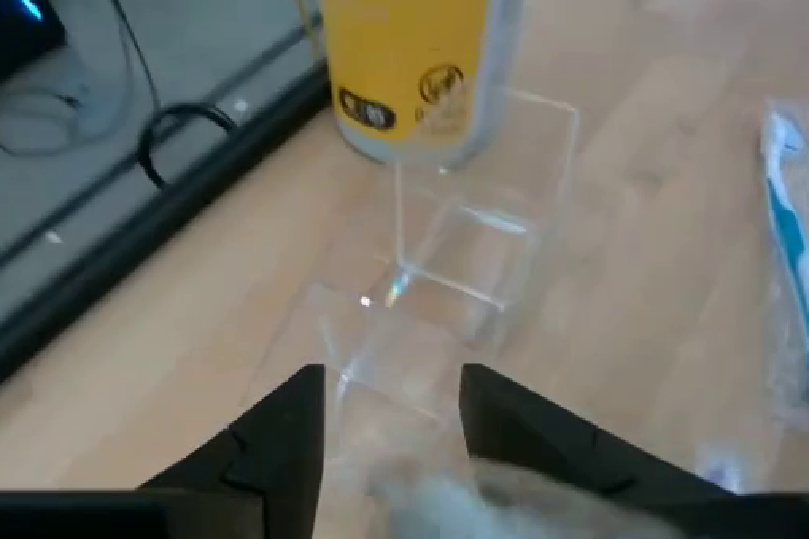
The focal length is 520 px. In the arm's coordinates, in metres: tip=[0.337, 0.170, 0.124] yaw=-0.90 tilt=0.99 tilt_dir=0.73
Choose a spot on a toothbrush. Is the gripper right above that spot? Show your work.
Toothbrush: pixel (781, 134)
Where the gripper would land: (395, 517)
Offset right in the image ≈ 0.236 m
Offset up in the image ≈ 0.199 m
Image right, in the arm's axes = (cos(yaw), sin(yaw)) = (cos(-0.90), sin(-0.90)) = (0.622, -0.783)
Image up, in the arm's axes = (-sin(yaw), cos(yaw)) = (0.783, 0.622)
Move = offset right × image right + offset up × image up = 0.236 × (0.622, -0.783) + 0.199 × (0.783, 0.622) = (0.303, -0.061) m
New position = tip + move = (0.337, 0.170) + (0.303, -0.061) = (0.640, 0.109) m
Length of the move = √(0.303² + (-0.061)²) = 0.309 m
Lined up (within 0.02 m)? 0.309 ≥ 0.02, so no
